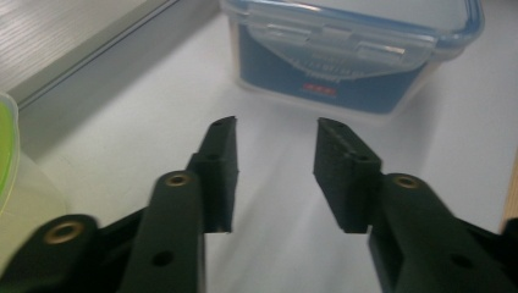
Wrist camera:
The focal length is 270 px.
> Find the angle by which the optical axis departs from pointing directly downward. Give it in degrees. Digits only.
30
